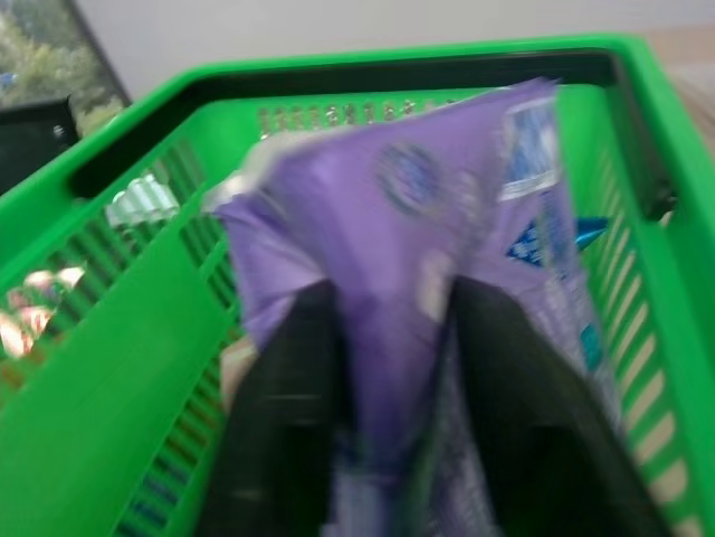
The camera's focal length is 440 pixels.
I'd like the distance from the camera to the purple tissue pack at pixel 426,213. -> about 90 mm
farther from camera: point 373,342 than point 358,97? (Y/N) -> N
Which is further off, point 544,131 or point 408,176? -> point 544,131
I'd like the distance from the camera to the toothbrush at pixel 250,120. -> not in view
